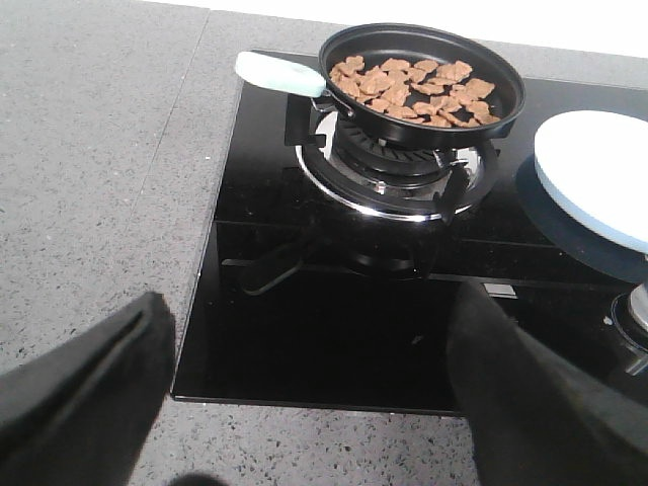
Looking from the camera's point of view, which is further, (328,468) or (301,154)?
(301,154)

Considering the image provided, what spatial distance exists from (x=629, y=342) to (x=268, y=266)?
0.824 ft

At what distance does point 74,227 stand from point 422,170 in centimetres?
26.8

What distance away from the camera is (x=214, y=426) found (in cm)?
27.3

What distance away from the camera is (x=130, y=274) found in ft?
1.109

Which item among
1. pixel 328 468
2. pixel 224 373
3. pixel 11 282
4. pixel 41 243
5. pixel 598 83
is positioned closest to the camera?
pixel 328 468

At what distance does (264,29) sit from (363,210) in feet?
1.090

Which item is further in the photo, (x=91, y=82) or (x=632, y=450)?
(x=91, y=82)

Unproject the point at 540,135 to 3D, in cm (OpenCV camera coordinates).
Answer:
(20.2, -8.0, 46.8)

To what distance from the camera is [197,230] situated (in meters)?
0.372

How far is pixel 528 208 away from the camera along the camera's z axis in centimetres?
42.8

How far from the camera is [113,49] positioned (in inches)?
21.30

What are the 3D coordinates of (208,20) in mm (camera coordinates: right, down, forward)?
(-143, -246, 614)

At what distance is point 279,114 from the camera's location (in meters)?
0.486

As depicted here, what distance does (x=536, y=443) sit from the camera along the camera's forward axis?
3.21 inches

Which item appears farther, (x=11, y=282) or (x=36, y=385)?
(x=11, y=282)

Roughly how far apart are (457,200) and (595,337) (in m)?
0.131

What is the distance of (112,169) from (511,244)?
1.073 feet

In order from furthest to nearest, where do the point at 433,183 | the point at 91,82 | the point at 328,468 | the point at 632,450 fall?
the point at 91,82, the point at 433,183, the point at 328,468, the point at 632,450

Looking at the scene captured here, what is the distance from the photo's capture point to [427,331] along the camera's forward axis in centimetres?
32.8

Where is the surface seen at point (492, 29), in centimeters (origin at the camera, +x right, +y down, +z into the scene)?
(22.2, -25.3, 66.2)

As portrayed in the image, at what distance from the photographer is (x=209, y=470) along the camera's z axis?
0.258 m

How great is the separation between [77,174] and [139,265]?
0.112 metres
